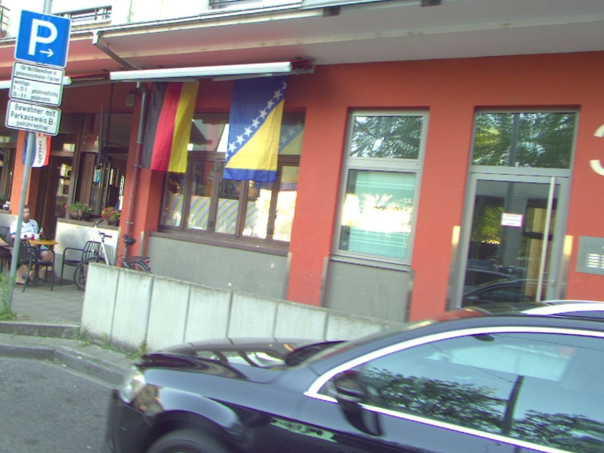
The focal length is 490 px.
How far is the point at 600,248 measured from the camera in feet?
19.0

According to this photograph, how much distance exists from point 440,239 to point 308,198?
1.85m

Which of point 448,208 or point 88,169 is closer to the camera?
point 448,208

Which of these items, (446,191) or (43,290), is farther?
(43,290)

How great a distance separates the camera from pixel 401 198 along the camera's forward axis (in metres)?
6.83

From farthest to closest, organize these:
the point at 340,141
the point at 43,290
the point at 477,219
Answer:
the point at 43,290
the point at 340,141
the point at 477,219

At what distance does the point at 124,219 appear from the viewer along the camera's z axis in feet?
27.3

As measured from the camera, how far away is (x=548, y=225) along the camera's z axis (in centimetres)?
592

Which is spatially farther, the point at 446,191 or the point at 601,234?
the point at 446,191

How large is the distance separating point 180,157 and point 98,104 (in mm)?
2451

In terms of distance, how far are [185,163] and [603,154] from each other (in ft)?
18.4

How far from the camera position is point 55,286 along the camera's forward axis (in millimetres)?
8132

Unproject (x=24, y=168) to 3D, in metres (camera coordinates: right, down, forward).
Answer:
(-5.78, -1.16, 9.58)

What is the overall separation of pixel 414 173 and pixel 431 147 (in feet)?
1.26

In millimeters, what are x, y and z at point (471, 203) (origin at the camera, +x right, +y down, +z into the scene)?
(2112, -282, 6495)

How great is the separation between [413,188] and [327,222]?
122 cm

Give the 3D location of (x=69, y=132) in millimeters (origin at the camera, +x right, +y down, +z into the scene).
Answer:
(-4640, -1822, 9280)

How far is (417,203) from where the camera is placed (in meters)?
6.69

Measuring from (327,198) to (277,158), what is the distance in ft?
3.09

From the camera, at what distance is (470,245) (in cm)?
645

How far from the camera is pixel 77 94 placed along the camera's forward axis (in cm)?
915

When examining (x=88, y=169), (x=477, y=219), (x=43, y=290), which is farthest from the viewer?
(x=88, y=169)

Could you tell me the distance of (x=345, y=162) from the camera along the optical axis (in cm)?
707
